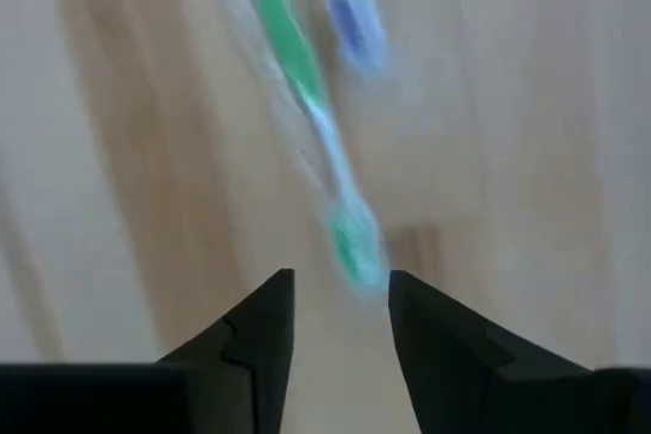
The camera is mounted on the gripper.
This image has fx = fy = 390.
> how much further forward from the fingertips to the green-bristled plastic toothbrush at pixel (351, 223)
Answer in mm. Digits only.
36
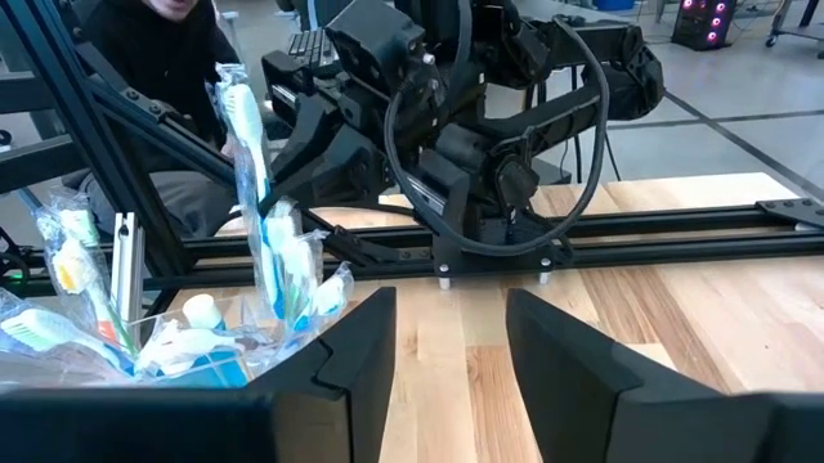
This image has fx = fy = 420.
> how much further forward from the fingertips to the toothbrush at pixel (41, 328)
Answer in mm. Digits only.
85
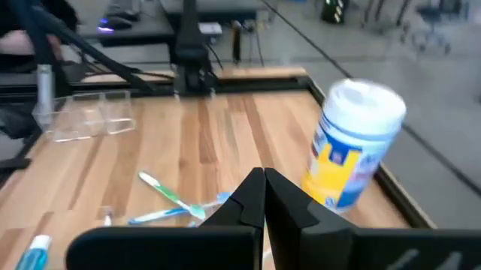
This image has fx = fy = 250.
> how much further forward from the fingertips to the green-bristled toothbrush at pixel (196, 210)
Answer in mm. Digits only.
258
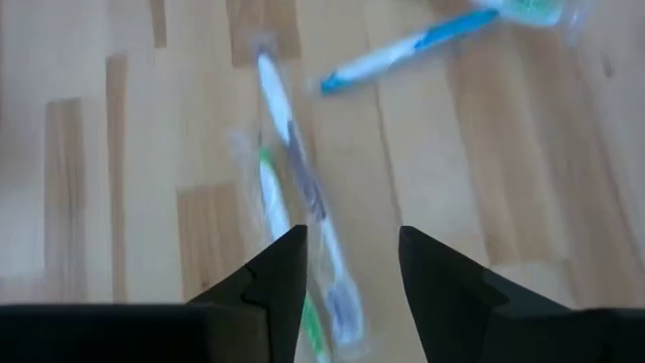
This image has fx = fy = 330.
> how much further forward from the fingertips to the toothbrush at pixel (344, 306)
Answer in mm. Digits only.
51
